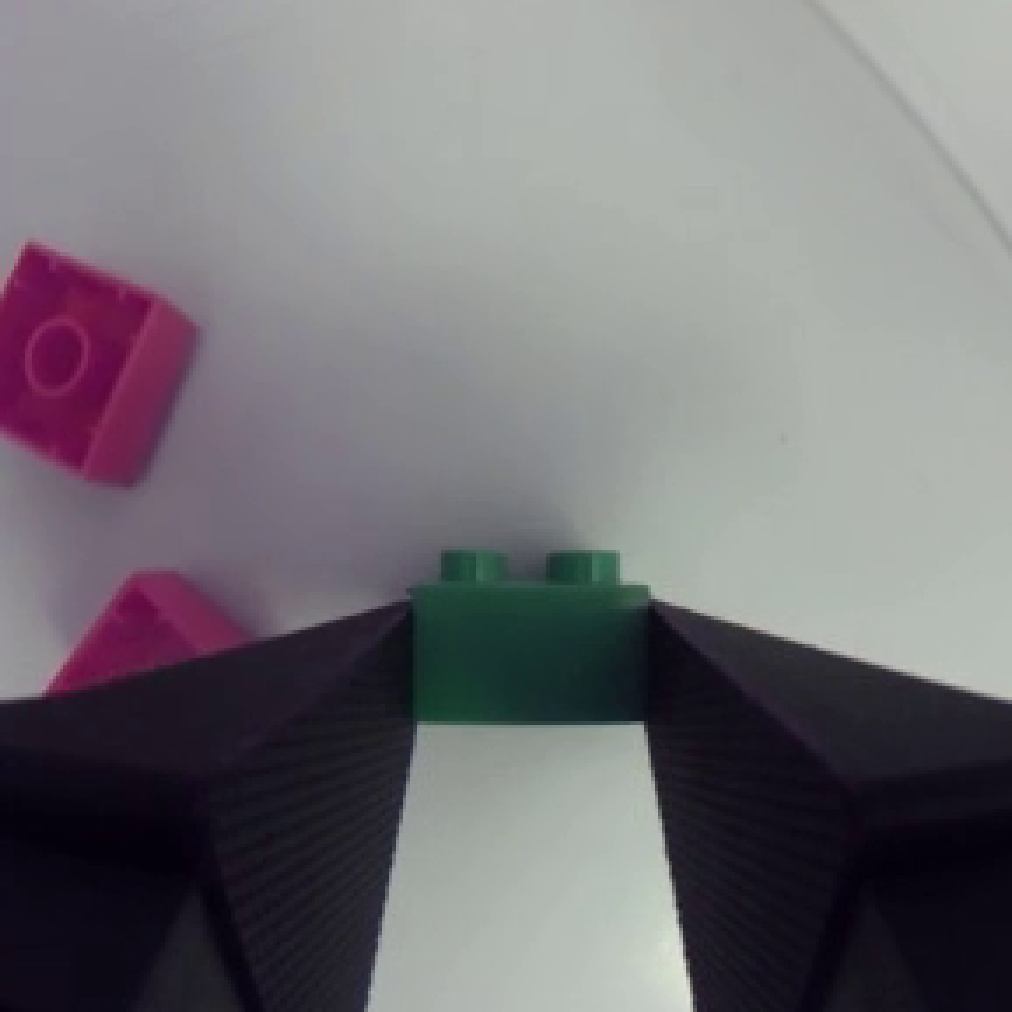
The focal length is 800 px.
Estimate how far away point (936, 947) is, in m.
0.033
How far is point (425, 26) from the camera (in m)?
0.151
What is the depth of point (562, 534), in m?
0.136
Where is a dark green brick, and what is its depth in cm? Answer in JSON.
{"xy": [534, 628], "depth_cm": 9.5}
